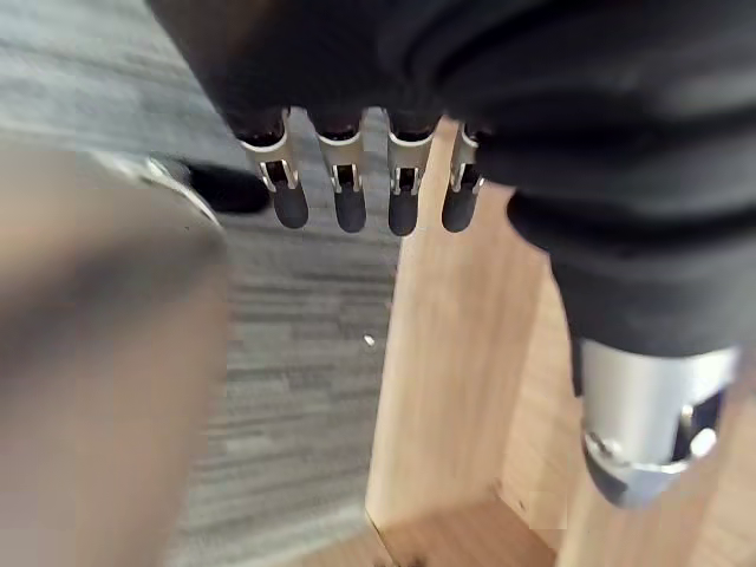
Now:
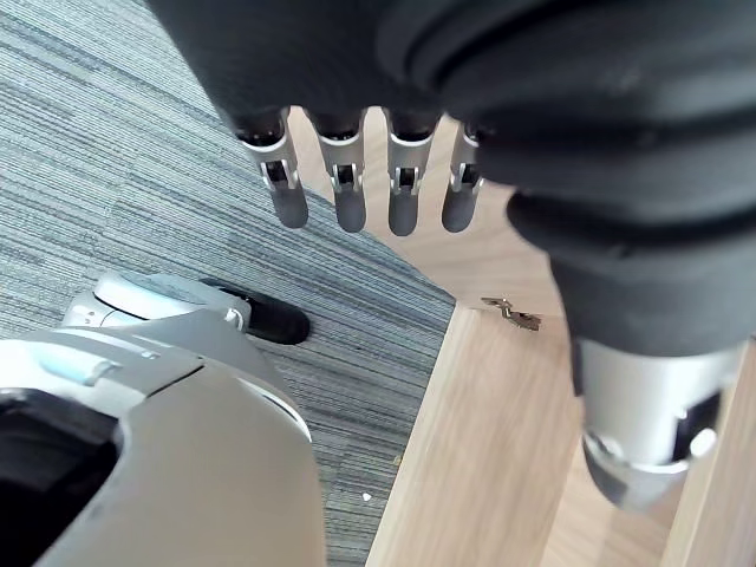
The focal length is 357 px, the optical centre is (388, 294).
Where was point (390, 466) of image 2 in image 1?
[383, 311]
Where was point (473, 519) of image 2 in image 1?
[464, 337]
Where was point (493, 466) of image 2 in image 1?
[476, 290]
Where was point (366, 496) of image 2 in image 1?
[368, 339]
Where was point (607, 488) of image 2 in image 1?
on the gripper
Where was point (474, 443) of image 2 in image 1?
[456, 274]
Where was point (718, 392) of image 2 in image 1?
on the gripper
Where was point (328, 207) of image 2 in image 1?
hidden
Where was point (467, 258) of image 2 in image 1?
hidden
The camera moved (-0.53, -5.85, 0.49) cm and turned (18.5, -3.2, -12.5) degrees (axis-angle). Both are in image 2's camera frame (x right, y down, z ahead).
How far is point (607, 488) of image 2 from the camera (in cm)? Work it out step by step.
In image 1: it moves with the camera, so can't triangulate
Depth ≈ 6.2 cm
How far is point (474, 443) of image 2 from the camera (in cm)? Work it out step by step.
In image 1: (456, 274)
Lens distortion: small
Without the rotation = (456, 274) rotated by (-18.5, 3.2, 12.5) degrees = (470, 410)
Disparity in y = 410 − 443 = -33 px
Pixels from centre = 410 − 294 = 116 px
Depth = (focal length × move down − pixels from centre × move ahead) ÷ disparity = (357 × (-5.85) − 116 × 0.49) ÷ (-33) = (-2088.45 − 56.84) ÷ (-33) = -2145.29 ÷ (-33) = 65.0 cm
